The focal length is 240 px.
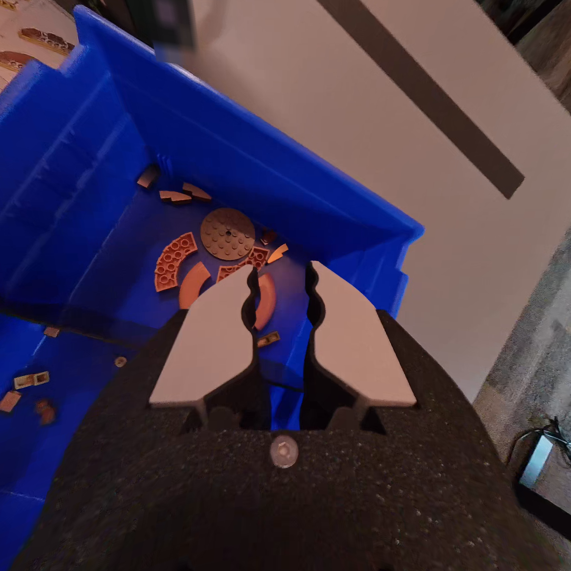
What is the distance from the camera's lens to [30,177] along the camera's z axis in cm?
12.1

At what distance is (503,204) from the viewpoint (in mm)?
304

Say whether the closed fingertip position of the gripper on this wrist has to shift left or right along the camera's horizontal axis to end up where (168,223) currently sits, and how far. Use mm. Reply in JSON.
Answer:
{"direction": "left", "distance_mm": 99}

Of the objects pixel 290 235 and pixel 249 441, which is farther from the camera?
pixel 290 235

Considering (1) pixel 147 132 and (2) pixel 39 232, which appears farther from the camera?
(1) pixel 147 132

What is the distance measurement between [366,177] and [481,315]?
212mm

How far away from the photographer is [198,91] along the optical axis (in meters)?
0.124

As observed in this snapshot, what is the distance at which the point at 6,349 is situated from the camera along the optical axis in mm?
152

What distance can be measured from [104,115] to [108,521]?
19.2 centimetres

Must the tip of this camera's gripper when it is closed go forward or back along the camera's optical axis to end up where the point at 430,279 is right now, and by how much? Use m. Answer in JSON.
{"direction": "forward", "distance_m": 0.128}

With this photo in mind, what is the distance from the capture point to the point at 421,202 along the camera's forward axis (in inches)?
10.91

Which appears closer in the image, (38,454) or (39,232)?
(39,232)

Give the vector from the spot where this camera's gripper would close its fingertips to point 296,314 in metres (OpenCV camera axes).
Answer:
(0.012, 0.038, 0.085)

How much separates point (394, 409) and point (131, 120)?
21.9 centimetres

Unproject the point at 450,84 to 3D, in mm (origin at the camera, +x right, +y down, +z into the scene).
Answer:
(206, -251, 300)

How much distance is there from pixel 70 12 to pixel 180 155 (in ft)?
0.598

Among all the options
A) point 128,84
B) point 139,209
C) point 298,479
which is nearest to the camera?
point 298,479

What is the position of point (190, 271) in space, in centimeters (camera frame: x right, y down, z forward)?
(-8.0, -1.2, 20.2)

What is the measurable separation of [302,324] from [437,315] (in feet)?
0.526

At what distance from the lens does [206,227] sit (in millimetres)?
211

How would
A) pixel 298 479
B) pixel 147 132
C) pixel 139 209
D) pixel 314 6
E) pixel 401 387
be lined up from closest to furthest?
pixel 298 479 < pixel 401 387 < pixel 147 132 < pixel 139 209 < pixel 314 6

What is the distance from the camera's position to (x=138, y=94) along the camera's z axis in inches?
5.55

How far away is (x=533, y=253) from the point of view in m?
0.309

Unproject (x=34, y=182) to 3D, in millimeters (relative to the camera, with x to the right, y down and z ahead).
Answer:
(-130, -53, 124)

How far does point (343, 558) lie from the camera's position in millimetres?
37

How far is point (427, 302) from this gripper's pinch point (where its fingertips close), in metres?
0.206

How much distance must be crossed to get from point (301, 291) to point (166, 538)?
199mm
